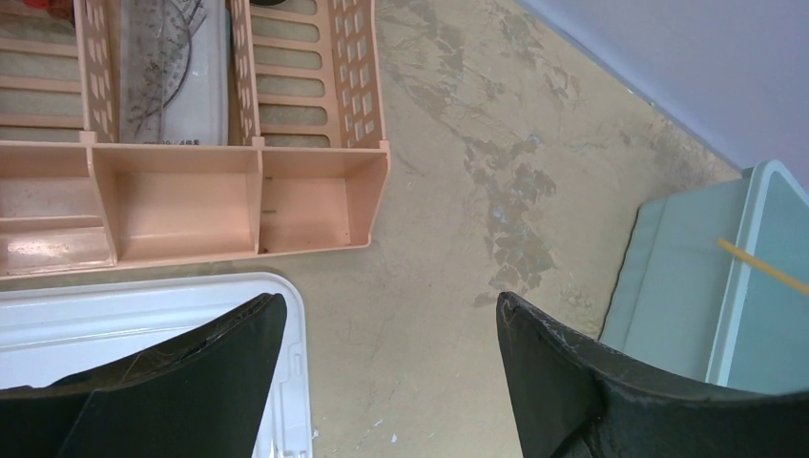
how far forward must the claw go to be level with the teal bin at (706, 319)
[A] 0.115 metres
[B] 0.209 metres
[A]
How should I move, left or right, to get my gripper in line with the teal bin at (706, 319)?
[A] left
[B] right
[B]
